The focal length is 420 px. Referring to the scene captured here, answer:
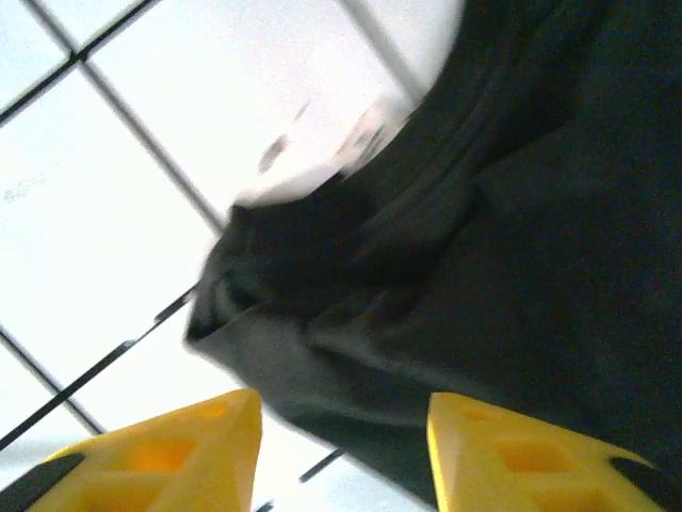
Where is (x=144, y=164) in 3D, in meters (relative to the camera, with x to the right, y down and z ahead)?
(-0.080, -0.038, 0.172)

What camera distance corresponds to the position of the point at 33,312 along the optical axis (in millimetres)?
176

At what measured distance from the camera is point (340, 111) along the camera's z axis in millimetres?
176

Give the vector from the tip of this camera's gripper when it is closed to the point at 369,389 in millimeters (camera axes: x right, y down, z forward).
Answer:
(10, 16, 66)

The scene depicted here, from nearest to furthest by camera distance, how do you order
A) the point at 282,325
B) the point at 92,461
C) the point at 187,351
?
the point at 92,461 < the point at 282,325 < the point at 187,351

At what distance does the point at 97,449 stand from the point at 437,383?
12.1cm

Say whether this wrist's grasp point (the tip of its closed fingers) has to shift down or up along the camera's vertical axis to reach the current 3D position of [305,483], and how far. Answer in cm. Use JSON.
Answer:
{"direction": "down", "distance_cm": 7.2}

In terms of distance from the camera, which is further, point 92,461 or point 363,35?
point 363,35

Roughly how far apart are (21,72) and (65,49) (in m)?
0.019

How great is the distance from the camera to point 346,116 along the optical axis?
0.176 m

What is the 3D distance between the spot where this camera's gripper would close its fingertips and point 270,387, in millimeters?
79

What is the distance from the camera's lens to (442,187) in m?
0.172

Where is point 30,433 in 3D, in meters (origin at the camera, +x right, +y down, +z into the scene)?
(-0.135, 0.077, 0.183)

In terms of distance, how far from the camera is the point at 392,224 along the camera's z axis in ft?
0.574

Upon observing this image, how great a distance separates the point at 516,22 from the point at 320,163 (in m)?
0.097

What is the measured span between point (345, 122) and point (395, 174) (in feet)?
0.101

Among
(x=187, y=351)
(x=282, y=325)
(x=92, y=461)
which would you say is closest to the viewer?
(x=92, y=461)

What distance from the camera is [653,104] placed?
180 millimetres

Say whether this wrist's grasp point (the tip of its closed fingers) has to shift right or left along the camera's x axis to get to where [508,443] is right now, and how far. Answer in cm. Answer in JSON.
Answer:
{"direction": "right", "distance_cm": 2.7}

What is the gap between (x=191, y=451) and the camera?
0.067 metres

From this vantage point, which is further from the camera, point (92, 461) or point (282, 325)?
point (282, 325)

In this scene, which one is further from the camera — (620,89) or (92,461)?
(620,89)

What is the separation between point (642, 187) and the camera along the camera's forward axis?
0.184m

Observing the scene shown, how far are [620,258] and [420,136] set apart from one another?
0.352 feet

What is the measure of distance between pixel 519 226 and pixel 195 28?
0.513 feet

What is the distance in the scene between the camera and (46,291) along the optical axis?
0.176 m

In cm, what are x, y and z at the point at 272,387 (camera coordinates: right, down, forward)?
(-2.6, 5.1, 16.6)
